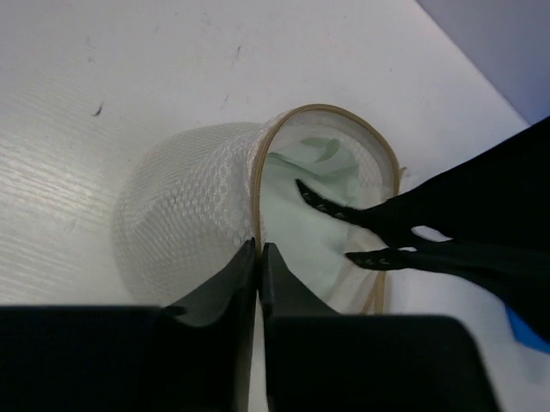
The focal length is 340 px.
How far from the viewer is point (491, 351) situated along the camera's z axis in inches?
19.49

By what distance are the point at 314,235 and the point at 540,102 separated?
0.609m

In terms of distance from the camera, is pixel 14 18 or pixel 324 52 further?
pixel 324 52

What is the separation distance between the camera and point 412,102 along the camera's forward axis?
0.467 m

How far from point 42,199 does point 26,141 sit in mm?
41

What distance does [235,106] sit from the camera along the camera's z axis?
316 millimetres

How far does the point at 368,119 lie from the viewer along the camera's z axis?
1.354 ft

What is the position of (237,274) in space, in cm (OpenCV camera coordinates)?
(-1.1, 2.0, 10.3)

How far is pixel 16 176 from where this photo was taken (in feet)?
0.727

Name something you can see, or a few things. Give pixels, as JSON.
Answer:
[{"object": "bra", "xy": [481, 222]}, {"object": "mesh bag", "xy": [181, 215]}]

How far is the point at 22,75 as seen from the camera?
23.0 centimetres

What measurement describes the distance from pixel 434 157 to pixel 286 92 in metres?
0.256

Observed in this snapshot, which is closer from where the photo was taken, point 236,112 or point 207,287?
point 207,287

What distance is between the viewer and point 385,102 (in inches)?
17.10

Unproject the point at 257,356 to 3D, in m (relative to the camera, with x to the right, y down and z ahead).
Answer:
(-0.002, 0.022, 0.049)

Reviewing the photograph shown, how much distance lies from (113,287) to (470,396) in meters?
0.256

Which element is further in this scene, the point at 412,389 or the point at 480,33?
the point at 480,33

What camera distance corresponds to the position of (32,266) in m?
0.220
